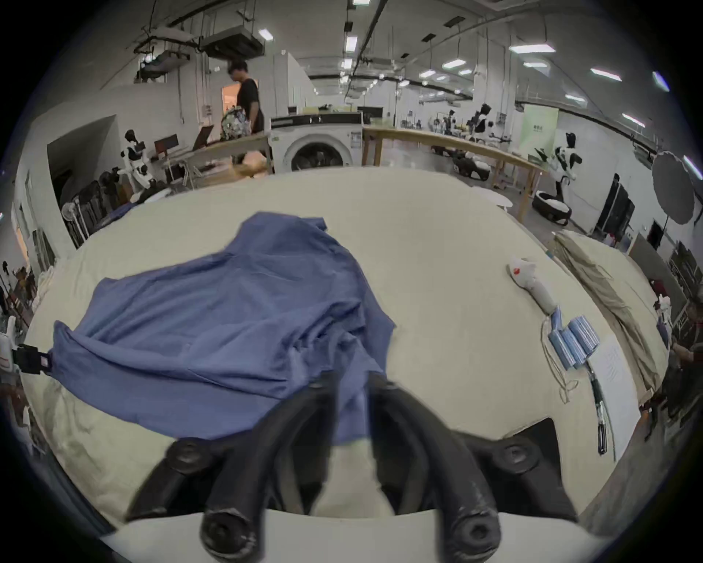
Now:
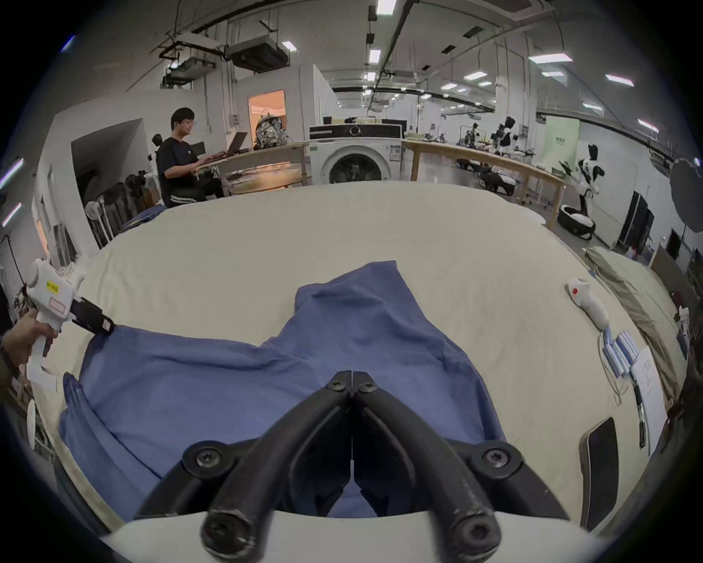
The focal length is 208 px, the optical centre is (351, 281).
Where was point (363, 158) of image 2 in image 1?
[325, 146]
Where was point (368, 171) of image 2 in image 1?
[332, 158]
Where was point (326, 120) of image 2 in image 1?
[291, 110]
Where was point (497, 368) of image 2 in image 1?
[390, 347]
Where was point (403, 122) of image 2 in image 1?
[379, 109]
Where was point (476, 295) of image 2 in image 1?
[387, 275]
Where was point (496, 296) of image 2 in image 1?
[411, 275]
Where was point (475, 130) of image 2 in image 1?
[451, 117]
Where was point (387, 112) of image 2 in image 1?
[365, 99]
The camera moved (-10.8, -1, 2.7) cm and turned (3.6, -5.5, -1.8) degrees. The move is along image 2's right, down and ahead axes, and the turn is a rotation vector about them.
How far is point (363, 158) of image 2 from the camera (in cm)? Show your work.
Same point in image 1: (325, 146)
Lens distortion: too large to triangulate
Depth by eye ≈ 120.4 cm
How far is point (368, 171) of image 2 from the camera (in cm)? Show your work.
Same point in image 1: (332, 158)
Lens distortion: too large to triangulate
Depth by eye ≈ 126.9 cm
